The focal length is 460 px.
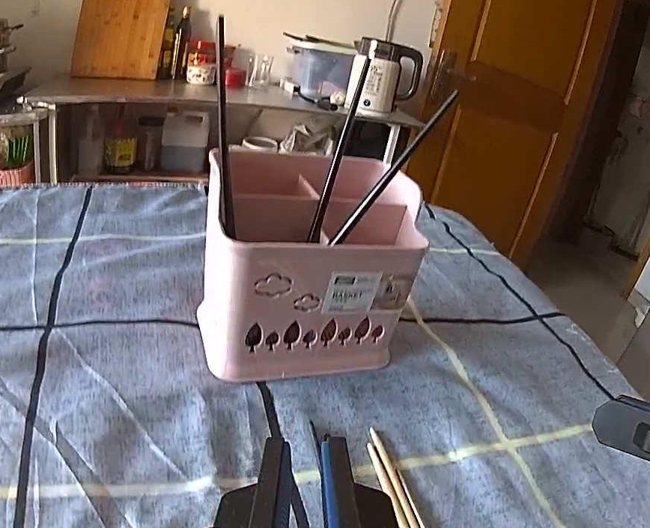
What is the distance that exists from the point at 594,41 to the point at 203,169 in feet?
5.359

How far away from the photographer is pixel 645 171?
317.0 cm

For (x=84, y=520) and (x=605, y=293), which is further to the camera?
(x=605, y=293)

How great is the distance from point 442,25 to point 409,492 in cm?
148.3

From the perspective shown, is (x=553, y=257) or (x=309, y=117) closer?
(x=309, y=117)

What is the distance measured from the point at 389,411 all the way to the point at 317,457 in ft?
0.246

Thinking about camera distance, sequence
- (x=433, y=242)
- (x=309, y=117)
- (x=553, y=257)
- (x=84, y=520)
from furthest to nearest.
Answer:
(x=553, y=257)
(x=309, y=117)
(x=433, y=242)
(x=84, y=520)

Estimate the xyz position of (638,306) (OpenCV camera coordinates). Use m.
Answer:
(1.997, 0.194, 2.438)

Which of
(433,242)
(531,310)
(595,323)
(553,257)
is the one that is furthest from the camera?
(553,257)

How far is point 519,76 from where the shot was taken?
150.7cm

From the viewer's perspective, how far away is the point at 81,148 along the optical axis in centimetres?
137.6

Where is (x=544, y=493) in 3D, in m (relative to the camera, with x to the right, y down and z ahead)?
(0.160, 0.158, 0.273)

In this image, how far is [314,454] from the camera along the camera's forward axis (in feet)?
0.891

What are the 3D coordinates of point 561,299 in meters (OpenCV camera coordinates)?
(1.285, 0.158, 2.271)

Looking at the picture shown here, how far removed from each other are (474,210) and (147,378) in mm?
1667

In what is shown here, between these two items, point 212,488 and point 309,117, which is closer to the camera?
point 212,488

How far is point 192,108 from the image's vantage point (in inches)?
58.02

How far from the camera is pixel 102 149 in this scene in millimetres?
1416

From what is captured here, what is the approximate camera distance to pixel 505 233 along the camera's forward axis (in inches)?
74.29

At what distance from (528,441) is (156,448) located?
0.896 ft

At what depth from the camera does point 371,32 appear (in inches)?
64.37

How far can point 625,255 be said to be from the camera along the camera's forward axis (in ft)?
11.160

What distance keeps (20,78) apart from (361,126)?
1.228 meters
